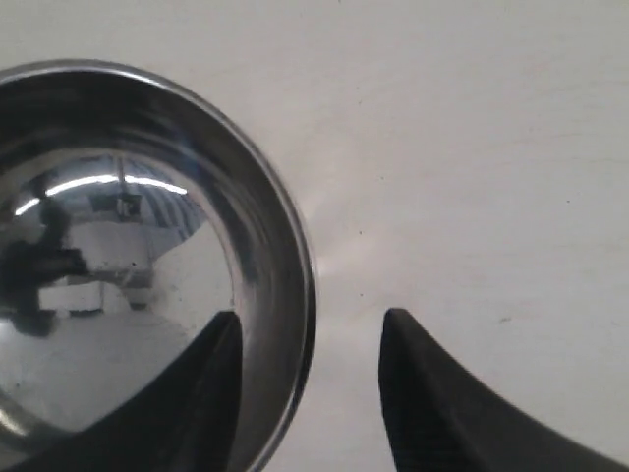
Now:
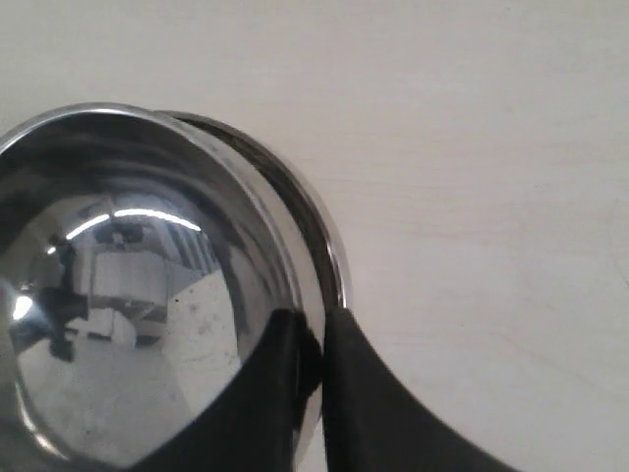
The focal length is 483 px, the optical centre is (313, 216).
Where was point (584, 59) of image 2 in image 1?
[44, 15]
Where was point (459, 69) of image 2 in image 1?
out of view
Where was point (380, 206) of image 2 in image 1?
out of view
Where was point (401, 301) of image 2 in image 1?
out of view
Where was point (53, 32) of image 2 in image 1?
out of view
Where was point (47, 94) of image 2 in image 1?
out of view
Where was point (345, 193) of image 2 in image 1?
out of view
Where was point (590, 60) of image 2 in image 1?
[49, 15]
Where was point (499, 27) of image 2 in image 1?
out of view
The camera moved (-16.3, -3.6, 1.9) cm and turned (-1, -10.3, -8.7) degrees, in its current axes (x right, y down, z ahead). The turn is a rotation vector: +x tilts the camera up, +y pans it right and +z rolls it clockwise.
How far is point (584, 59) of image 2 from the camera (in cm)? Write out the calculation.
In image 1: (44, 15)
Lens distortion: small
With the camera's turn undone = (44, 15) rotated by (1, 10.3, 8.7) degrees = (177, -10)
Shift in x = 177 - 584 = -407 px
Pixels from centre = 177 - 313 = -136 px
Depth = (focal length * move right - pixels from centre * move ahead) / shift = (483 * (-16.3) - (-136) * 1.9) / (-407) = (-7872.9 - (-258.4)) / (-407) = -7614.5 / (-407) = 18.7 cm
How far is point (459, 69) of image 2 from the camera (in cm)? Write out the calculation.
In image 1: out of view, so can't triangulate
Depth: about 20.3 cm
